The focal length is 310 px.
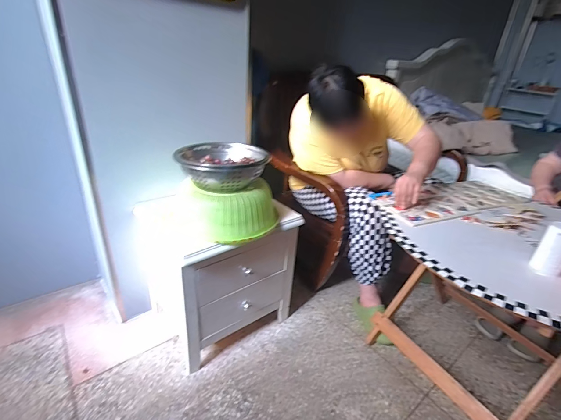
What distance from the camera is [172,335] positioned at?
1174mm

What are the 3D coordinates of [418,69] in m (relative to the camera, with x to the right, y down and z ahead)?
(1.033, -1.050, 2.321)

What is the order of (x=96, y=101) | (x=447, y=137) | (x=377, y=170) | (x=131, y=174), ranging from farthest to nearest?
1. (x=447, y=137)
2. (x=377, y=170)
3. (x=131, y=174)
4. (x=96, y=101)

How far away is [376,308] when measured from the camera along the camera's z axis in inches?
50.15

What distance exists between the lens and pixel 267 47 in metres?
1.308

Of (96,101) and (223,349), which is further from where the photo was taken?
(223,349)

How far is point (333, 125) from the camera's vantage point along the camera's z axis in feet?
3.471

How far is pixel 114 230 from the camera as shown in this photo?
1136 mm

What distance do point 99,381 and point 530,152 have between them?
2493 millimetres

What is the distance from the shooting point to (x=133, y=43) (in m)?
1.003

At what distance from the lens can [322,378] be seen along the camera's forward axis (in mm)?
1069

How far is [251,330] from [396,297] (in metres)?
0.574

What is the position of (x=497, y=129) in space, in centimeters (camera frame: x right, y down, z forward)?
(131.8, -48.9, 188.8)

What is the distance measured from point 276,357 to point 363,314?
1.401 feet

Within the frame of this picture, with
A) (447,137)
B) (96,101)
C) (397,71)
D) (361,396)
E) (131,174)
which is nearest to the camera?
(96,101)

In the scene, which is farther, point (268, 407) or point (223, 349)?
point (223, 349)

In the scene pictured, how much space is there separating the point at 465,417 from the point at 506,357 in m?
0.375

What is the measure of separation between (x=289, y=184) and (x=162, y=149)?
60.4 cm

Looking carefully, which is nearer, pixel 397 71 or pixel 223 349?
pixel 223 349

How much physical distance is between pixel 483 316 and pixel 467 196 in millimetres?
571

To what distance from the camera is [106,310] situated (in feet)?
4.158

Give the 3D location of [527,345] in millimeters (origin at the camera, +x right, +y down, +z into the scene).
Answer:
(962, 527, 1210)

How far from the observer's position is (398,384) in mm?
1072
